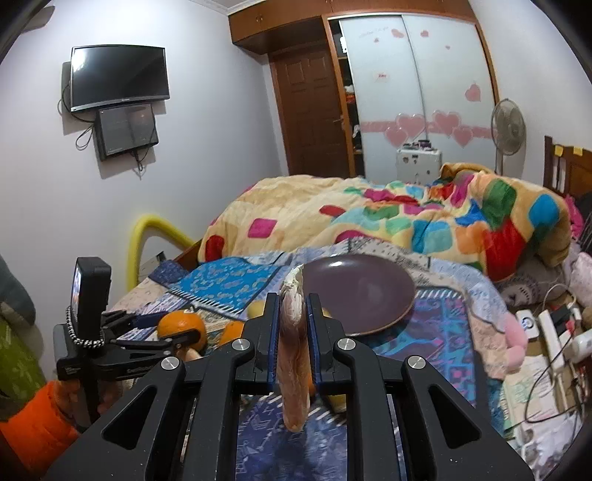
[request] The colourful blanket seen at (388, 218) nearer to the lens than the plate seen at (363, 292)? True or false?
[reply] false
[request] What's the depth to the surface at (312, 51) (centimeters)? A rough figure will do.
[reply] 201
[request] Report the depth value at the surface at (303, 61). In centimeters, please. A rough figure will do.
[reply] 212
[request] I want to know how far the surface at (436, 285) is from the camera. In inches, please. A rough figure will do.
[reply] 11
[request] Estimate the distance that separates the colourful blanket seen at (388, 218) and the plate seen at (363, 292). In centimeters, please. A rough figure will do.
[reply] 42
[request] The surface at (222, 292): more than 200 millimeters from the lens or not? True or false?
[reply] true
